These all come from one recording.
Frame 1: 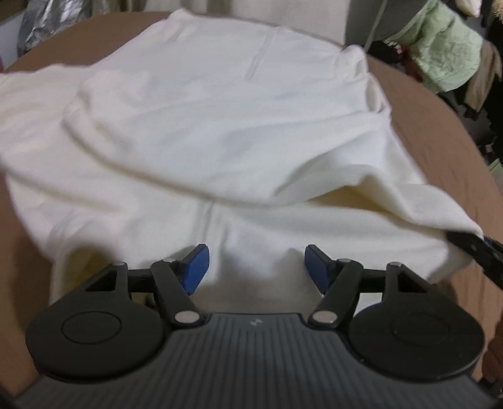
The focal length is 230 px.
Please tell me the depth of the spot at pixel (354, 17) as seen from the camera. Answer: 69.8 cm.
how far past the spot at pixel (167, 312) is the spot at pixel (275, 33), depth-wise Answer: 36.3 cm.
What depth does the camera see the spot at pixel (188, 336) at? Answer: 5.3 cm.
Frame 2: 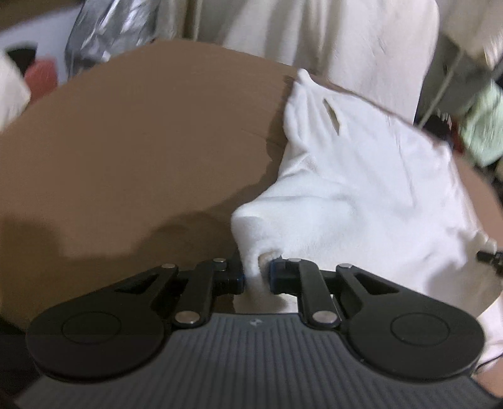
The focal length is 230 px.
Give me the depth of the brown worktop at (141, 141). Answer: 28.0 cm.
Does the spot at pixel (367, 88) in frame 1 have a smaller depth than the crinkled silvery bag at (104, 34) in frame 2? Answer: Yes.
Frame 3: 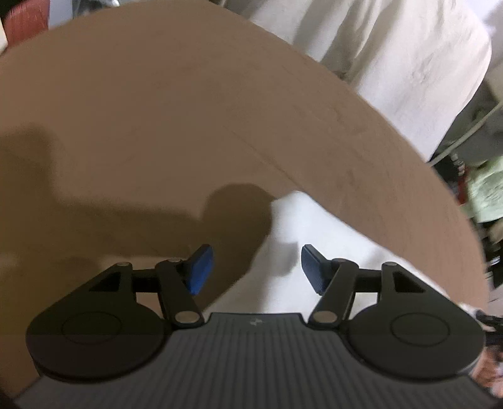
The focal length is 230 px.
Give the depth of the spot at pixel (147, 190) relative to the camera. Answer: 21.0 cm.
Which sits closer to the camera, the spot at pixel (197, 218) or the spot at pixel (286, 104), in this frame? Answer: The spot at pixel (197, 218).
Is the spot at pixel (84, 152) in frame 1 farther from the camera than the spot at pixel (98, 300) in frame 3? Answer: Yes.
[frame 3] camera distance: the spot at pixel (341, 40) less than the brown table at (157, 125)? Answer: No.
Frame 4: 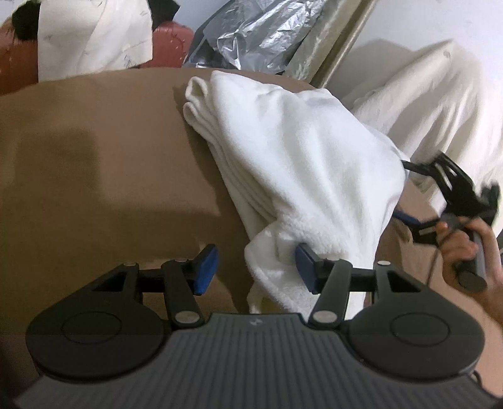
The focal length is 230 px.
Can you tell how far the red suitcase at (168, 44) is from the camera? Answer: 36.0 cm.
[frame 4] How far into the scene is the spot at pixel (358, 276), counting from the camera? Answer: 9.1 cm.
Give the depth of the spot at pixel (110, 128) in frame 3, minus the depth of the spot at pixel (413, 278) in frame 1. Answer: 14.0 cm.
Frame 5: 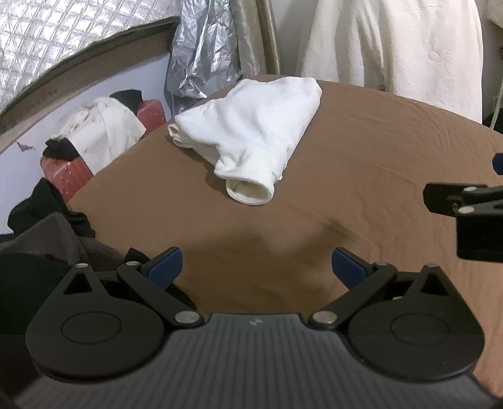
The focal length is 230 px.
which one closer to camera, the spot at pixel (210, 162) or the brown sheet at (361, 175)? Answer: The brown sheet at (361, 175).
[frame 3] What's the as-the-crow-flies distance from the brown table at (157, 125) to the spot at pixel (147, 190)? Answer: 8.7 cm.
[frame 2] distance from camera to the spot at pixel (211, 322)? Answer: 6.2 cm.
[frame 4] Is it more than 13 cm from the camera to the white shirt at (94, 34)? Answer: Yes.
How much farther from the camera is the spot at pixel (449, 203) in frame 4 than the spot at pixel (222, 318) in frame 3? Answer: 18.3 cm.
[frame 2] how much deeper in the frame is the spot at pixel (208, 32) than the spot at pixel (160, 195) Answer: 76.7 cm.
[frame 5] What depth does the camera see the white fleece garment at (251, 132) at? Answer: 39.1 cm.
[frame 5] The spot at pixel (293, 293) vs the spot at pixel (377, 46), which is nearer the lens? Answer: The spot at pixel (293, 293).
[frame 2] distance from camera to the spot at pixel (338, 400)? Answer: 3.7 cm.
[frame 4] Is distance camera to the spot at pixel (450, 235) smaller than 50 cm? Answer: Yes.
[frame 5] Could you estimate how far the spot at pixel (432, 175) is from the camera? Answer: 35.3 cm.
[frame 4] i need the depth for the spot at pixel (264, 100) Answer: 24.7 cm.
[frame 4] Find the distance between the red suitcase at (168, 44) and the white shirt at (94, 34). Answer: 17.1 cm.
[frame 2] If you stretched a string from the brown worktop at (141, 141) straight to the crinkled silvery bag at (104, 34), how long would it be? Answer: 80.2 cm.
